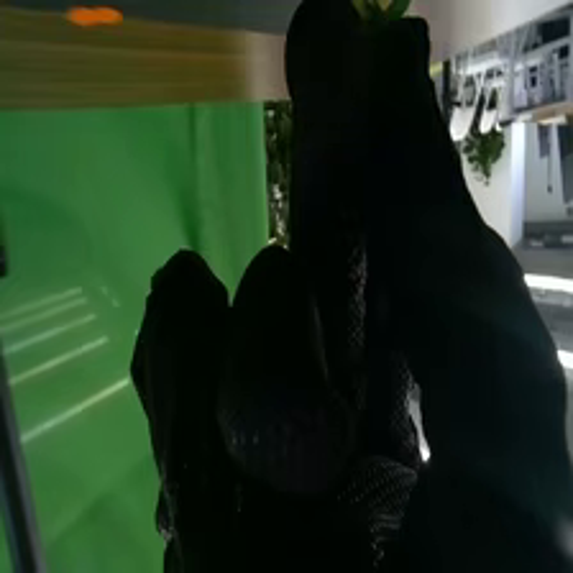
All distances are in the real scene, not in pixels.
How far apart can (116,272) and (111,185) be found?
0.17m

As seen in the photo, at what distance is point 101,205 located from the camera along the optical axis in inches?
38.05

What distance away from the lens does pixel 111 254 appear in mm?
993

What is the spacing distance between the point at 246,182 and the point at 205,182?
182mm

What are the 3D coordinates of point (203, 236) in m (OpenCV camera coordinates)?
(-0.360, -0.113, 1.212)

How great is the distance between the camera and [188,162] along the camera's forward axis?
1166 millimetres

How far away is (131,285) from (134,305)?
0.04 metres

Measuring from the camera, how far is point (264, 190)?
1352 millimetres

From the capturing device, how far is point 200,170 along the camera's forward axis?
119.2cm

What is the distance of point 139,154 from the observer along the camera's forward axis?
1.05 meters

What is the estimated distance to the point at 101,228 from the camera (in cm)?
96.8

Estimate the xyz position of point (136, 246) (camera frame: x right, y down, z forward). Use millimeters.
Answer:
(-559, -77, 1055)

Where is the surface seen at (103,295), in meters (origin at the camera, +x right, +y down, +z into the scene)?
(-0.633, 0.021, 0.979)

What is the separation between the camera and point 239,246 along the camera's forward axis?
4.226 ft

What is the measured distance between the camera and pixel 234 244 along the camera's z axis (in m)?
1.28
